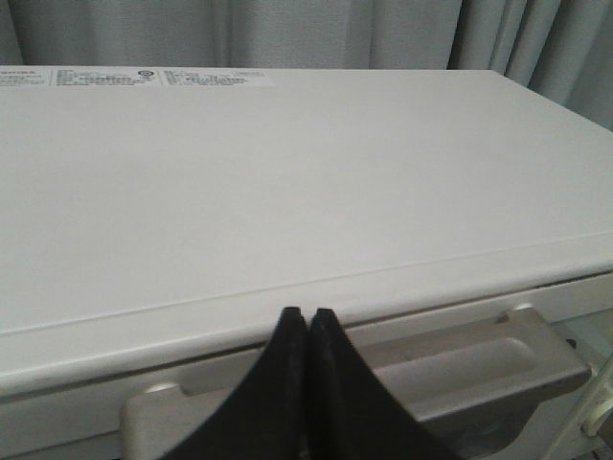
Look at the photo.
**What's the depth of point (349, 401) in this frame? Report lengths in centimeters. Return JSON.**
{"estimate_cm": 7.5}

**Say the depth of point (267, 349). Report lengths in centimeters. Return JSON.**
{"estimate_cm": 9.1}

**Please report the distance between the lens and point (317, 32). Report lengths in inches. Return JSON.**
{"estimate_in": 15.4}

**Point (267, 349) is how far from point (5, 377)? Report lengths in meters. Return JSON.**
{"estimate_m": 0.053}

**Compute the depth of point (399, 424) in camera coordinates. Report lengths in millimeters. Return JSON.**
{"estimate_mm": 69}

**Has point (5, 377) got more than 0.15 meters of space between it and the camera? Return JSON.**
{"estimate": false}

